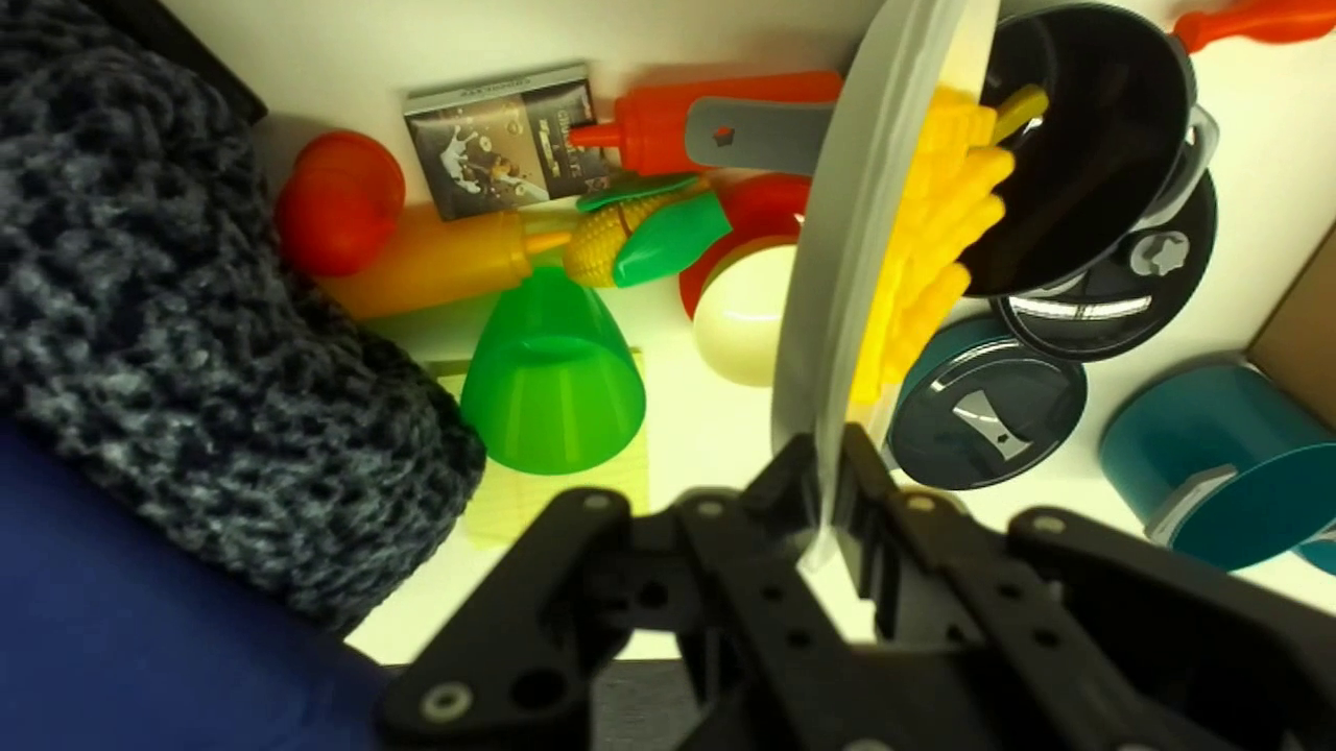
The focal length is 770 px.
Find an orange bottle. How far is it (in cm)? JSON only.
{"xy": [447, 262], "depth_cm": 33.4}
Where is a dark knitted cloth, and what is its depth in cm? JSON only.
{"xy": [257, 424], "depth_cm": 21.5}
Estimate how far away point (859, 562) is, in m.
0.144
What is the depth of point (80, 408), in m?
0.200
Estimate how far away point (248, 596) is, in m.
0.245
